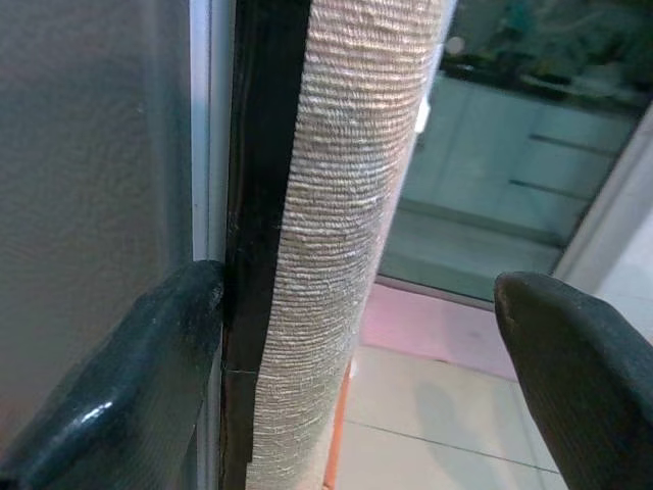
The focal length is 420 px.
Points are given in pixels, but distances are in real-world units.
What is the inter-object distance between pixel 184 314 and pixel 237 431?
0.059 meters

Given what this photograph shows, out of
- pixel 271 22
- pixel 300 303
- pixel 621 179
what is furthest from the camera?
pixel 621 179

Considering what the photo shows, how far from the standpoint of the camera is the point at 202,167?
0.090 metres

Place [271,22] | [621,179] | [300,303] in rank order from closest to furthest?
1. [271,22]
2. [300,303]
3. [621,179]

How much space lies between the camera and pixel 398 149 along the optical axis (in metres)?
0.087

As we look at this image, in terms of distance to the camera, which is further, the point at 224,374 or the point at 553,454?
the point at 224,374

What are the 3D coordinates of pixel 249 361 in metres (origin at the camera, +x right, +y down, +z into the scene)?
(-0.019, 0.027, 0.101)

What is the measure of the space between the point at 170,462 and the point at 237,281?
36mm

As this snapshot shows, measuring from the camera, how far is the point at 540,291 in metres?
0.083

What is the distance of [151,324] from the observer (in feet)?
0.220

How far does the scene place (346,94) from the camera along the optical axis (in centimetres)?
7.2

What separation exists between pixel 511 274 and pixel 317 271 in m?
0.045

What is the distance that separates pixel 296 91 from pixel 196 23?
0.027 meters

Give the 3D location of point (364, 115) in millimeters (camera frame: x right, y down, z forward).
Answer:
(7, -25, 75)

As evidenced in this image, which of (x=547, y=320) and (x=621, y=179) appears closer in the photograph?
(x=547, y=320)

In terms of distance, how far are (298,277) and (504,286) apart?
0.156ft

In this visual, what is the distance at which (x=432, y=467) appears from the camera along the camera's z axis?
95.6cm

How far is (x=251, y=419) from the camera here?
0.370 ft

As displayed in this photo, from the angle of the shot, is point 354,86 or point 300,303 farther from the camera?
point 300,303

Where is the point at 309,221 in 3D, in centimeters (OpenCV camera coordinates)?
(-0.3, -0.6, 8.3)

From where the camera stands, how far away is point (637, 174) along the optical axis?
41.02 inches

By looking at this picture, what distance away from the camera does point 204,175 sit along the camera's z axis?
0.298 feet

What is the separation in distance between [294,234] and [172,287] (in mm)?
26
